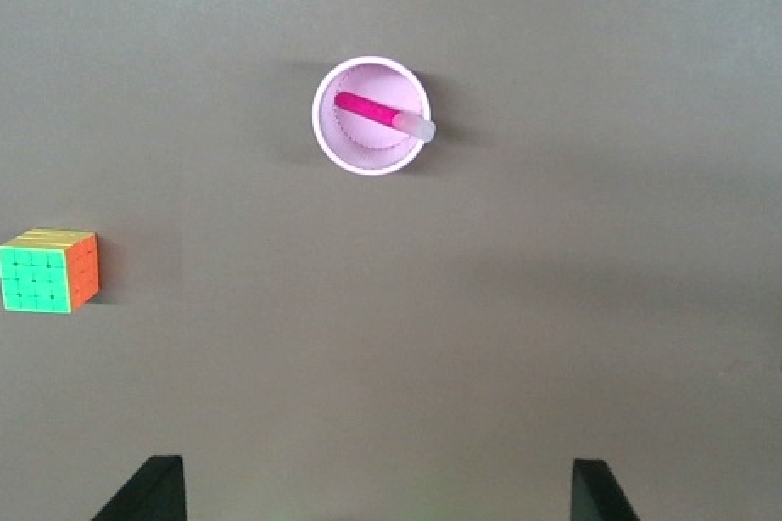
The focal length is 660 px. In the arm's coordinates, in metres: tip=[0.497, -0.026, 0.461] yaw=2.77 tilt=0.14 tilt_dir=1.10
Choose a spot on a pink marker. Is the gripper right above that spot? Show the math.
Pink marker: at (406, 121)
Going straight down, the gripper lands at: (415, 200)
Error right in the image ~ -0.003 m
Error up in the image ~ 0.077 m
Image right, in the arm's axes = (cos(yaw), sin(yaw)) = (cos(2.77), sin(2.77)) = (-0.932, 0.363)
Image up, in the arm's axes = (-sin(yaw), cos(yaw)) = (-0.363, -0.932)
Move = error right * image right + error up * image up = -0.003 * (-0.932, 0.363) + 0.077 * (-0.363, -0.932) = (-0.025, -0.073) m
New position = tip + move = (0.497, -0.026) + (-0.025, -0.073) = (0.472, -0.099) m
Distance to move = sqrt((-0.025)**2 + (-0.073)**2) = 0.077 m
Lined up (within 0.02 m)? 0.077 >= 0.02, so no
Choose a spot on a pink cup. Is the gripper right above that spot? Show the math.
Pink cup: at (341, 141)
Going straight down, the gripper lands at: (415, 200)
Error right in the image ~ -0.061 m
Error up in the image ~ 0.059 m
Image right, in the arm's axes = (cos(yaw), sin(yaw)) = (cos(2.77), sin(2.77)) = (-0.932, 0.363)
Image up, in the arm's axes = (-sin(yaw), cos(yaw)) = (-0.363, -0.932)
Move = error right * image right + error up * image up = -0.061 * (-0.932, 0.363) + 0.059 * (-0.363, -0.932) = (0.035, -0.077) m
New position = tip + move = (0.497, -0.026) + (0.035, -0.077) = (0.532, -0.103) m
Distance to move = sqrt(0.035**2 + (-0.077)**2) = 0.085 m
Lined up (within 0.02 m)? 0.085 >= 0.02, so no
